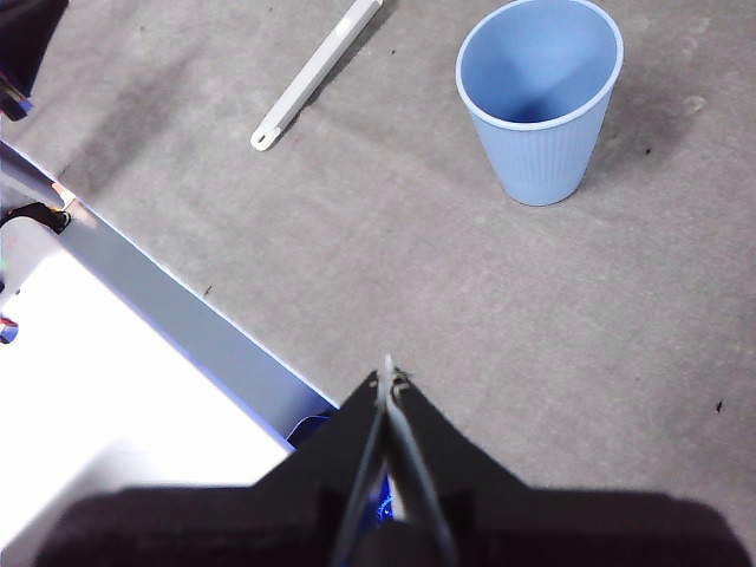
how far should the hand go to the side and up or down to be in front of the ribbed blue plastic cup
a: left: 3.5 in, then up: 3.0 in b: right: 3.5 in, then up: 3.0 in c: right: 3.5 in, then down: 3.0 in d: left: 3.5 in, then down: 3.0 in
b
